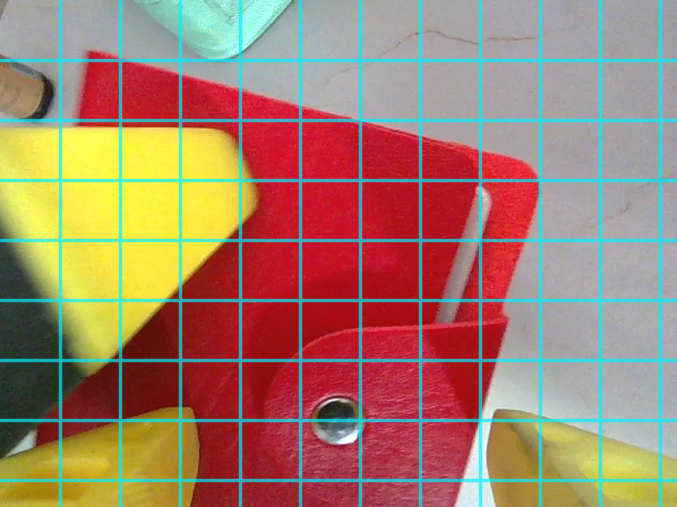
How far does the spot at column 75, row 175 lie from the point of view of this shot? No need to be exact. Approximately 7 cm
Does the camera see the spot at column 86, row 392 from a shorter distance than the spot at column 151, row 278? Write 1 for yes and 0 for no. 0
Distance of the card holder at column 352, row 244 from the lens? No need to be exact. Approximately 9 cm
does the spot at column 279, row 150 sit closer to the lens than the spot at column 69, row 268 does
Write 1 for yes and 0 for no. 0
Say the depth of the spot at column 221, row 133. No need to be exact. Approximately 8 cm
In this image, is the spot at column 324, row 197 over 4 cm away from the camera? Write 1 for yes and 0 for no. 1
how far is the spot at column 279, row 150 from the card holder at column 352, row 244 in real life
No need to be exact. Approximately 2 cm
